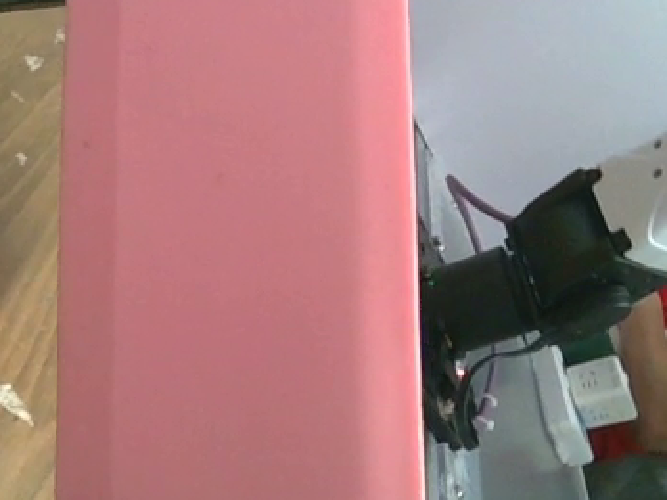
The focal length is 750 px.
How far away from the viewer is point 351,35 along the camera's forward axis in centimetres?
6.6

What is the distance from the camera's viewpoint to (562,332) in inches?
19.15

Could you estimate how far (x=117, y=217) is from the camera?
6.0 centimetres

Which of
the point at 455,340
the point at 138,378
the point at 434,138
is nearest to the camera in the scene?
the point at 138,378

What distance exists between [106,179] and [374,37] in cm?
2.6

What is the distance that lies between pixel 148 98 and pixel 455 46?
2.346ft

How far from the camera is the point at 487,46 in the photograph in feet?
2.438

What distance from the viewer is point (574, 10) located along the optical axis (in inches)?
28.41

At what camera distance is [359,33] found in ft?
0.217

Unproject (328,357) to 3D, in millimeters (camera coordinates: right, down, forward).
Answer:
(0, 9, 60)

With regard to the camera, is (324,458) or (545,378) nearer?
(324,458)

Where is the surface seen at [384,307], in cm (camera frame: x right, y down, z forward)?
(0.4, 0.5, 6.2)

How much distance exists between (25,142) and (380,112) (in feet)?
0.555

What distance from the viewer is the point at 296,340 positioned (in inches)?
2.37

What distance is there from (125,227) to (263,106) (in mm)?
15

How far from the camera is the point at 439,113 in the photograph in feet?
2.583

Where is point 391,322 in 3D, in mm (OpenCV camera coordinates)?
(5, 6, 62)

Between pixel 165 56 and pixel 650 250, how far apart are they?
41.8cm

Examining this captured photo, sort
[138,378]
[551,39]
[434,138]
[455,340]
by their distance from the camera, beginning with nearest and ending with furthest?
1. [138,378]
2. [455,340]
3. [551,39]
4. [434,138]

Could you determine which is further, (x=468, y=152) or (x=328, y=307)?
(x=468, y=152)

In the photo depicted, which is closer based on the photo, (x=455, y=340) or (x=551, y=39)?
(x=455, y=340)

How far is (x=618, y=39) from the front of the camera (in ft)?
2.425
